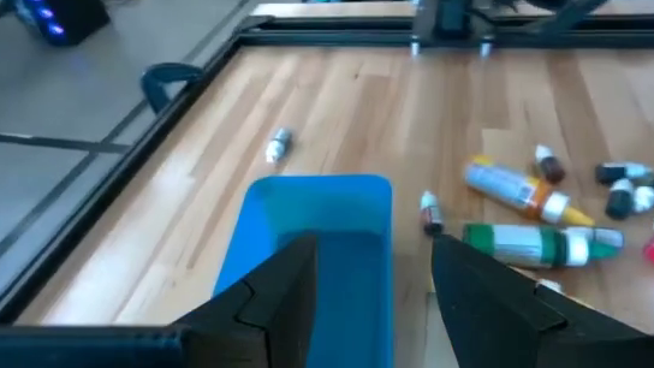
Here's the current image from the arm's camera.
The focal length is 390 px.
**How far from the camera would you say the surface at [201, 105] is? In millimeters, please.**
approx. 583 millimeters

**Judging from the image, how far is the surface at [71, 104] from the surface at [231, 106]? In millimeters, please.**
approx. 2368 millimeters

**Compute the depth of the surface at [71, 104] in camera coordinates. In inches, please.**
approx. 95.8 inches

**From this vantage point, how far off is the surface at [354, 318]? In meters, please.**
approx. 0.315 meters

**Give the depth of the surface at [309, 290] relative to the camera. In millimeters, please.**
approx. 88 millimeters

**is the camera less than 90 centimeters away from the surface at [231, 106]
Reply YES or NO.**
YES

